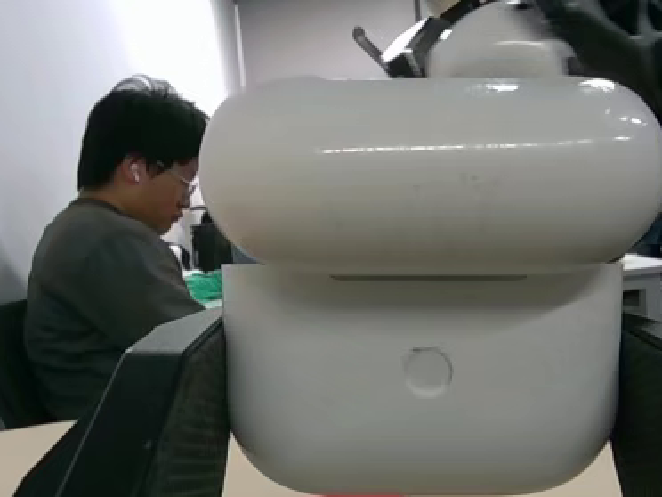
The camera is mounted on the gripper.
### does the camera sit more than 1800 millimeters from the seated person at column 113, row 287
Nope

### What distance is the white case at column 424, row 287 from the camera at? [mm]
About 85 millimeters

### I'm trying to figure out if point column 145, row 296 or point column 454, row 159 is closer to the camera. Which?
Point column 454, row 159

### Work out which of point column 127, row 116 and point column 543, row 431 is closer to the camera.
Point column 543, row 431

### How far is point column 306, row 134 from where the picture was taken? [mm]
About 76 millimeters

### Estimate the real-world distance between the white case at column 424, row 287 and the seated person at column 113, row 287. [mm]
About 915 millimeters

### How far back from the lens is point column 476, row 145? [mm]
About 74 millimeters

